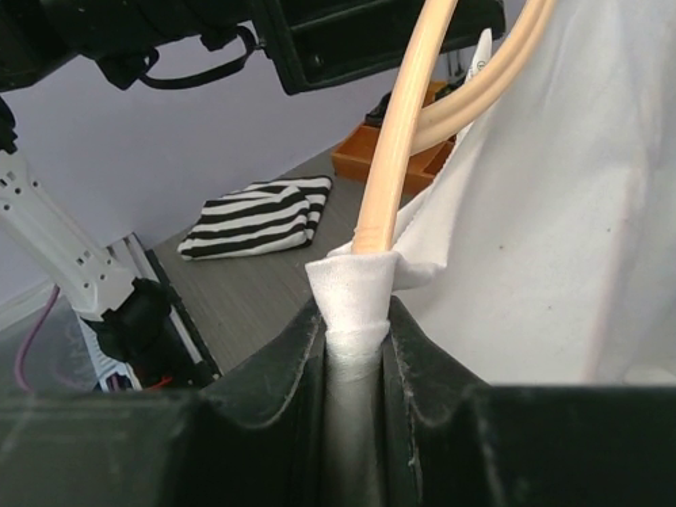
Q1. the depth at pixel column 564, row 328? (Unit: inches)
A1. Depth: 7.1 in.

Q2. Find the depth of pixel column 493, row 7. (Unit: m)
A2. Estimated at 0.188 m.

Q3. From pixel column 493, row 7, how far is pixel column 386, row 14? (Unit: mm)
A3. Roughly 39 mm.

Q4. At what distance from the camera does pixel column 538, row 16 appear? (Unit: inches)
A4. The camera is 5.9 in from pixel column 538, row 16.

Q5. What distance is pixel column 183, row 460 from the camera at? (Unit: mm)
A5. Close to 37 mm.

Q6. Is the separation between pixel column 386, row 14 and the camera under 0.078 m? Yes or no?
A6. no

